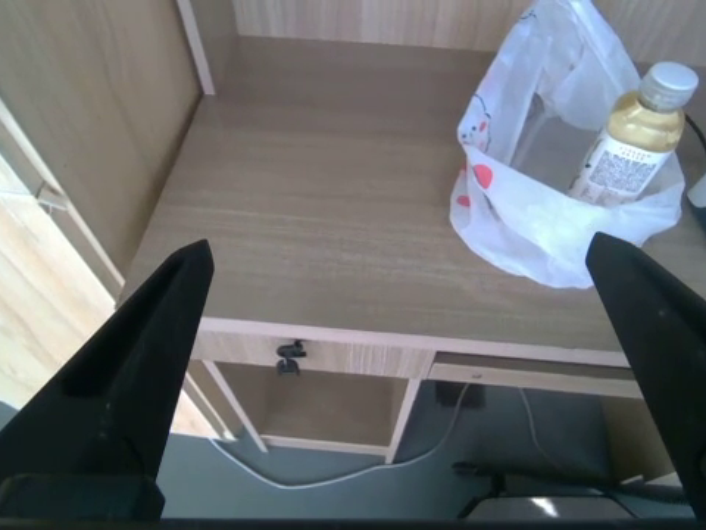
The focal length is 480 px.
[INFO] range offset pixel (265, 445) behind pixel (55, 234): 0.600 m
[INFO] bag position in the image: (546, 206)
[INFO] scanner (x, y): scanner not visible
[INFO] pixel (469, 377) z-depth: 0.566 m
